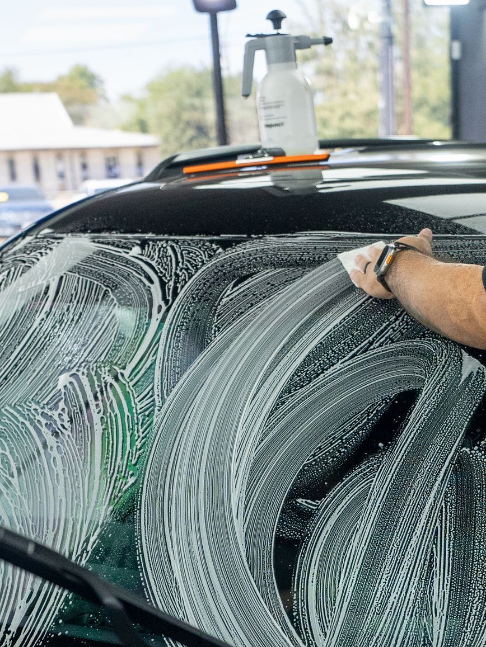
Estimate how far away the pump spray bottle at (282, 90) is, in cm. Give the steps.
Edges: (284, 13), (264, 146)
Real size ≈ 22.3 cm
Size in pixels = √((284 - 264)² + (146 - 13)²) = 134 px
Focal length ≈ 990 px
Depth = focal length × real size / size in pixels = 990 × 22.3 / 134 = 164.8 cm
